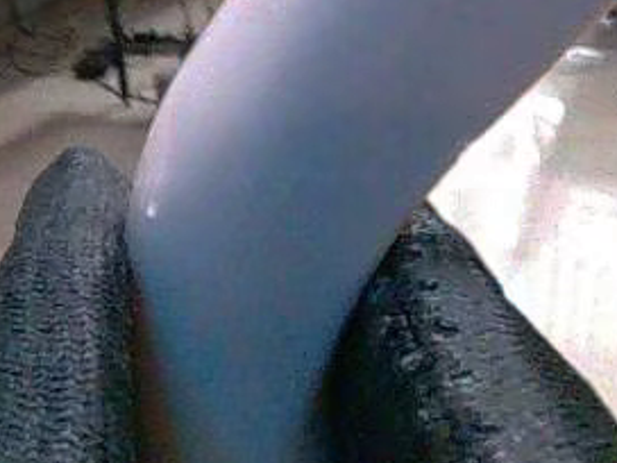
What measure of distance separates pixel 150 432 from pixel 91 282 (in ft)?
0.050

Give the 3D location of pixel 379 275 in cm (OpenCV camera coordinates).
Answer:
(0.5, 0.3, 7.6)

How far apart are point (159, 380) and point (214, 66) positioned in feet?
0.089

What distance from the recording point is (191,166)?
7.8 cm

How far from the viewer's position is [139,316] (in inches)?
3.09

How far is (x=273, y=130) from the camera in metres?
0.073

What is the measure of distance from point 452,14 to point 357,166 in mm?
13

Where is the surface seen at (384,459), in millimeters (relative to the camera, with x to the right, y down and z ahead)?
(5, 16, 68)

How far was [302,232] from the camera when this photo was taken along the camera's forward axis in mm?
72

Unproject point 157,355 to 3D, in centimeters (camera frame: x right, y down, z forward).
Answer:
(-1.3, 1.0, 7.8)

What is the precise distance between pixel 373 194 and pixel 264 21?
16 millimetres

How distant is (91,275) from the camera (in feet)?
0.248

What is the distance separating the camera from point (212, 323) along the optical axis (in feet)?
0.245

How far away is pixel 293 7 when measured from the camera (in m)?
0.071

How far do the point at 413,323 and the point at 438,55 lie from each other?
0.064 ft

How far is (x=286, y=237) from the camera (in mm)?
73

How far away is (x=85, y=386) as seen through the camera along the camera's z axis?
61 mm
